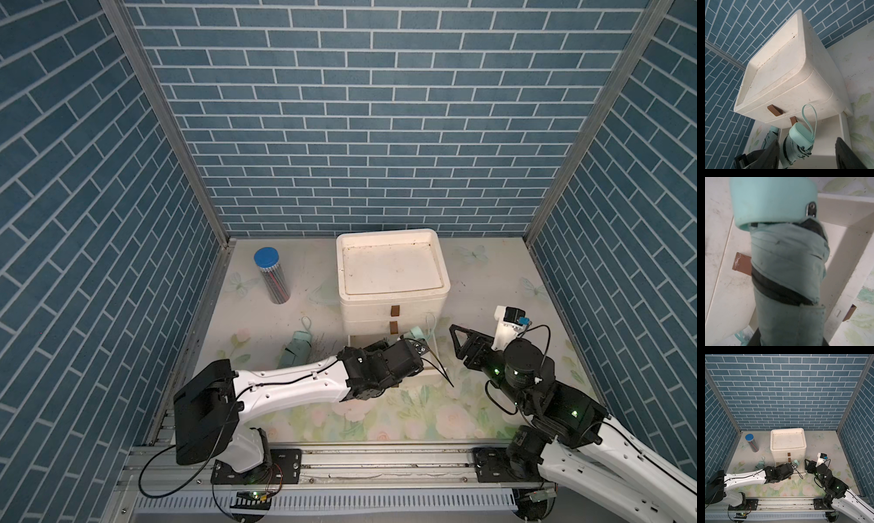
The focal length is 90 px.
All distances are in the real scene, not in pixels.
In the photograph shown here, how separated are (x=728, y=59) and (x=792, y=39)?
741 mm

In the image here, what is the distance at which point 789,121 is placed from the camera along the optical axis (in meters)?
0.31

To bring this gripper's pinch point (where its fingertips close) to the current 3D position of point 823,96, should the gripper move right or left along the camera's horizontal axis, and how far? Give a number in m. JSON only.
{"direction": "right", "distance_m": 0.056}

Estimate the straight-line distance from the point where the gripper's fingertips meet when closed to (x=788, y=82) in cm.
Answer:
9.6

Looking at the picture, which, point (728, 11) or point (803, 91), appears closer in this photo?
point (803, 91)

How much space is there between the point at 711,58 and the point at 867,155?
99.4 cm

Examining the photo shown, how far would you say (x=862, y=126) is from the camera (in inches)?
9.50

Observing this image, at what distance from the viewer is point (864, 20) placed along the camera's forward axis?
1.406 ft

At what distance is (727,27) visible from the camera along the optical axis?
0.67m

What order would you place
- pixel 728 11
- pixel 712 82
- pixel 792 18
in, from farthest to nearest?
pixel 712 82, pixel 728 11, pixel 792 18

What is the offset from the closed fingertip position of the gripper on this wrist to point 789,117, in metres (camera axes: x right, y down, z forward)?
(-0.014, 0.039, 0.192)

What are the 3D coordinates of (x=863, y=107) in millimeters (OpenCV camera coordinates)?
(231, 69, 261)

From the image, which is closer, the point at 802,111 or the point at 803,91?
the point at 803,91

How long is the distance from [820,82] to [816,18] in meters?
0.46

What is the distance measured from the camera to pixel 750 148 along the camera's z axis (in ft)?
2.02

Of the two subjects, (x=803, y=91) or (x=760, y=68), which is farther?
(x=760, y=68)

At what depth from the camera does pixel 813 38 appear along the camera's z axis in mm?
224

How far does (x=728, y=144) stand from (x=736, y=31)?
0.68 m

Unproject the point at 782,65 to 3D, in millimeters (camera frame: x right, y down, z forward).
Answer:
(-13, -41, 234)

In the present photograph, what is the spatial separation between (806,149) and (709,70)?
826mm

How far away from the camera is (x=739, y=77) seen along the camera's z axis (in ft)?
2.86

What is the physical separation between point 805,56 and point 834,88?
11.5cm

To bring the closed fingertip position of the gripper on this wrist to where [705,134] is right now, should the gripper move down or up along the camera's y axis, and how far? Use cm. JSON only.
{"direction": "down", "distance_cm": 22.2}

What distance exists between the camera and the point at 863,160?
207 millimetres

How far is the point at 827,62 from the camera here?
247 millimetres

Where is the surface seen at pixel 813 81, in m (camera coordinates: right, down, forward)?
(0.045, -0.005, 0.166)

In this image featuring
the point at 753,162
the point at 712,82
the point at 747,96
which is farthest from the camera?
the point at 712,82
